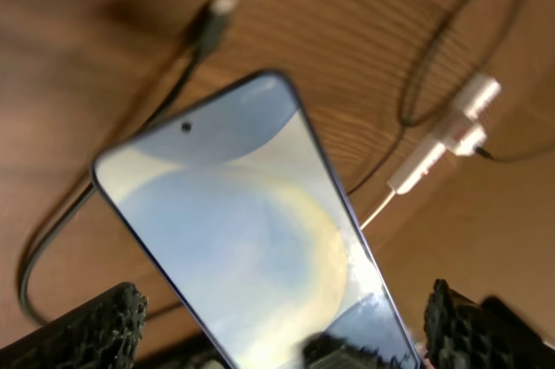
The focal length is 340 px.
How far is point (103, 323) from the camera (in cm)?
7.7
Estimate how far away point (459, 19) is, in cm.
31.9
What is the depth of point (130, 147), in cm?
11.2
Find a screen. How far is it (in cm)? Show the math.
Location: (247, 222)
Edge pixels: (180, 298), (352, 212)
Span in the image = √((352 - 180)² + (298 - 212)²) = 192 px
True span ≈ 7.6 cm
Distance = focal length × true span / span in the image = 340 × 7.6 / 192 = 13.5 cm
